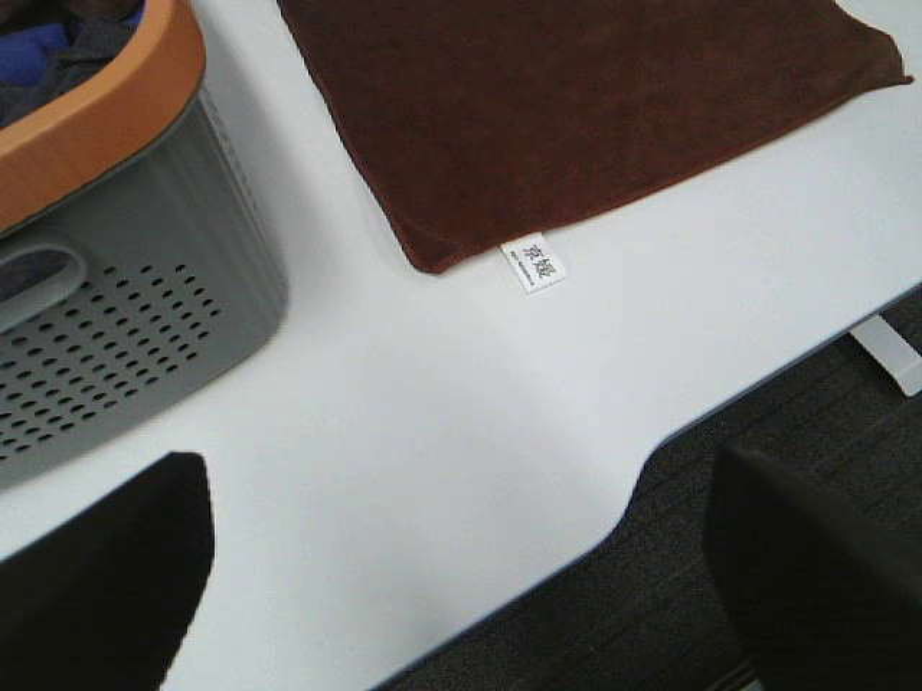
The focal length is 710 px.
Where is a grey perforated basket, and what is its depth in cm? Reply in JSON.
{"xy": [141, 287], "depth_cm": 28.6}
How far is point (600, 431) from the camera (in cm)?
35.4
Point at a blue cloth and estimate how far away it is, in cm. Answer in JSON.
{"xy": [26, 49], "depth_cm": 41.1}
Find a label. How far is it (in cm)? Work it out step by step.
Position in the image: (533, 259)
Edges: (514, 272), (550, 251)
Span in pixels = √((550 − 514)² + (272 − 251)²) = 42 px
Physical span ≈ 2.4 cm
Distance = focal length × physical span / span in pixels = 710 × 2.4 / 42 = 40.6 cm
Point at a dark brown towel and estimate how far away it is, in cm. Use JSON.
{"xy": [497, 121], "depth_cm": 45.1}
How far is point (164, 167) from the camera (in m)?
0.253
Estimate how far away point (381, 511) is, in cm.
34.0
